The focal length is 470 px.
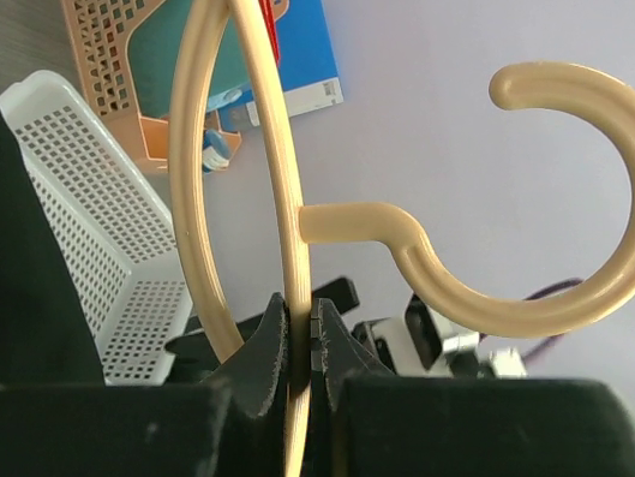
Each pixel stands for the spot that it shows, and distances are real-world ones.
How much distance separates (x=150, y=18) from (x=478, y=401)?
751 millimetres

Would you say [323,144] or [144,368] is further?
[323,144]

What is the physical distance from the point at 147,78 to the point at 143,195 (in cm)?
18.2

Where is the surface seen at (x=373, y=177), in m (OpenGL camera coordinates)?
(0.109, 0.118, -0.920)

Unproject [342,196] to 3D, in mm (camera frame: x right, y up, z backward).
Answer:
(50, 83, -939)

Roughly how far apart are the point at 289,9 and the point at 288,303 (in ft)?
2.85

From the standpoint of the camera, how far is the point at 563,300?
12.7 cm

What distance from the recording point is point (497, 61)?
2.785 ft

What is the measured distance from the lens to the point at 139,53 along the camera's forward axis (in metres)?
0.68

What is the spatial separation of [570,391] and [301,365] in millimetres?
94

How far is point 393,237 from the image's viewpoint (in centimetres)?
12.7

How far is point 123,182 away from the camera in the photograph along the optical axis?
62.6 cm

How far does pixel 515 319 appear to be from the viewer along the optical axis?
12.6 cm

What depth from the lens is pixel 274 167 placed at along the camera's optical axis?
0.12 metres

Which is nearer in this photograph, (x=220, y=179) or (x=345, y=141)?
(x=345, y=141)

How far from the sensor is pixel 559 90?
122 millimetres

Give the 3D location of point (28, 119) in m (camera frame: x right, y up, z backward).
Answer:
(-0.340, 0.140, -0.552)

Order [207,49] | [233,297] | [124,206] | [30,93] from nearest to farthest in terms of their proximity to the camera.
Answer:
[207,49], [30,93], [124,206], [233,297]

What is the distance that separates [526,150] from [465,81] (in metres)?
0.17

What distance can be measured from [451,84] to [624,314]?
50.3 cm

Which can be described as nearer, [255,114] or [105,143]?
[105,143]

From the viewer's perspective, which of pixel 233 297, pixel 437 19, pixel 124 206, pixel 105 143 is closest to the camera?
pixel 105 143

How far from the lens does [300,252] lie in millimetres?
126
